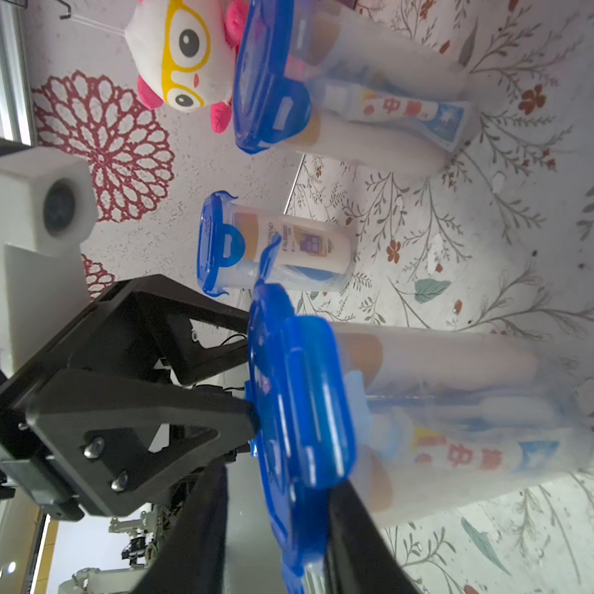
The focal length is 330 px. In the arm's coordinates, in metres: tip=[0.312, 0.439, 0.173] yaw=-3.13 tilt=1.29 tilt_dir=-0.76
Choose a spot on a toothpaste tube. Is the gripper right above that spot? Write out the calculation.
Toothpaste tube: pixel (487, 452)
Going straight down, the gripper lands at: (485, 460)
Offset right in the image ≈ -0.002 m
Offset up in the image ≈ 0.002 m
Image right, in the arm's axes = (cos(yaw), sin(yaw)) = (cos(-3.13), sin(-3.13)) = (-1.000, -0.012)
Image up, in the arm's axes = (-sin(yaw), cos(yaw)) = (0.012, -1.000)
Move = offset right * image right + offset up * image up = -0.002 * (-1.000, -0.012) + 0.002 * (0.012, -1.000) = (0.002, -0.002) m
Goal = tip + move = (0.312, 0.439) + (0.002, -0.002) = (0.314, 0.437) m
Distance to move = sqrt(0.002^2 + (-0.002)^2) = 0.003 m
Lined up (within 0.02 m)? 0.003 < 0.02, so yes
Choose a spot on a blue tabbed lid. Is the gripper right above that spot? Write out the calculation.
Blue tabbed lid: pixel (297, 412)
Going straight down, the gripper lands at: (485, 460)
Offset right in the image ≈ 0.015 m (as if seen from straight overhead; perspective puts the point's pixel left of the landing spot)
Offset up in the image ≈ 0.018 m
Image right, in the arm's axes = (cos(yaw), sin(yaw)) = (cos(-3.13), sin(-3.13)) = (-1.000, -0.012)
Image up, in the arm's axes = (-sin(yaw), cos(yaw)) = (0.012, -1.000)
Move = offset right * image right + offset up * image up = 0.015 * (-1.000, -0.012) + 0.018 * (0.012, -1.000) = (-0.015, -0.018) m
Goal = tip + move = (0.312, 0.439) + (-0.015, -0.018) = (0.297, 0.421) m
Distance to move = sqrt((-0.015)^2 + (-0.018)^2) = 0.023 m
Lined up (within 0.02 m)? 0.023 >= 0.02, so no
